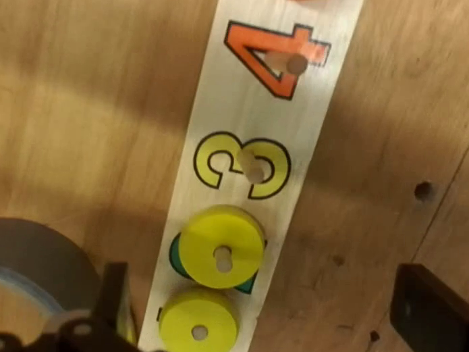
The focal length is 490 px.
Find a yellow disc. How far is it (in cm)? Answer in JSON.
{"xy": [182, 335], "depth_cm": 23.1}
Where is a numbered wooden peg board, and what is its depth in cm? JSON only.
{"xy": [256, 115], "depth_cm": 21.3}
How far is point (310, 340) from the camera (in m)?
0.250
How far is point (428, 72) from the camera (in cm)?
20.5
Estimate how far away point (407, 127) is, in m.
0.213
